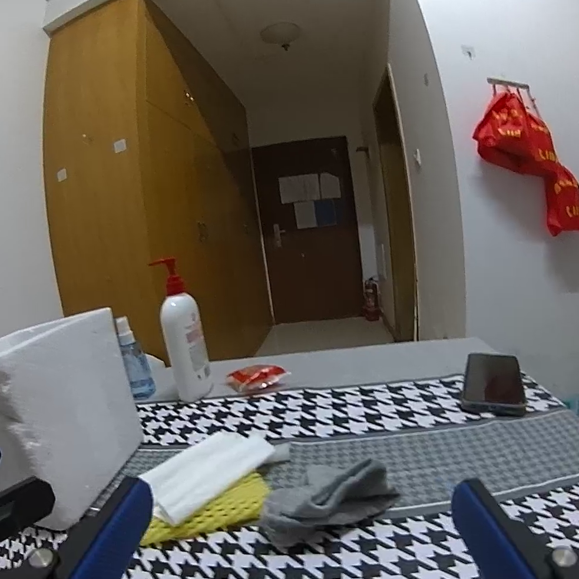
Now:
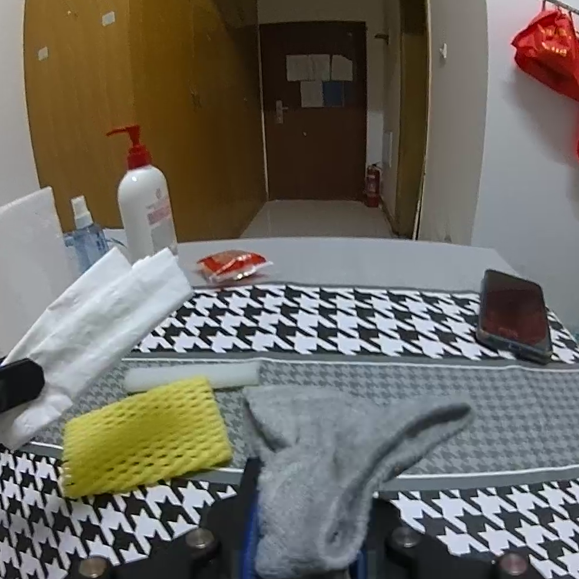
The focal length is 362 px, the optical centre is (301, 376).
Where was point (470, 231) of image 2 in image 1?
[463, 328]
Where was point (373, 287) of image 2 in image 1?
[374, 384]
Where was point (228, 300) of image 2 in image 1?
[257, 404]
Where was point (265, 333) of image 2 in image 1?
[291, 425]
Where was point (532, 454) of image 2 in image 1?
[513, 479]
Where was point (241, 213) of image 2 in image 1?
[251, 337]
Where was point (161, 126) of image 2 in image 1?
[173, 255]
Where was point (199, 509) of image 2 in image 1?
[252, 544]
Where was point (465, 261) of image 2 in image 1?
[451, 351]
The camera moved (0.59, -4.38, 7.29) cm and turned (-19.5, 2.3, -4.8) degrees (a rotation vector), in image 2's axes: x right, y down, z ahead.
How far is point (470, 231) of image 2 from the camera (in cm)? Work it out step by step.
Match in image 1: (463, 328)
Lens distortion: too large to triangulate
Estimated depth: about 115.1 cm
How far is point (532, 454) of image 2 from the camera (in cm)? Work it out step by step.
Match in image 1: (513, 479)
Lens distortion: too large to triangulate
Estimated depth: about 20.3 cm
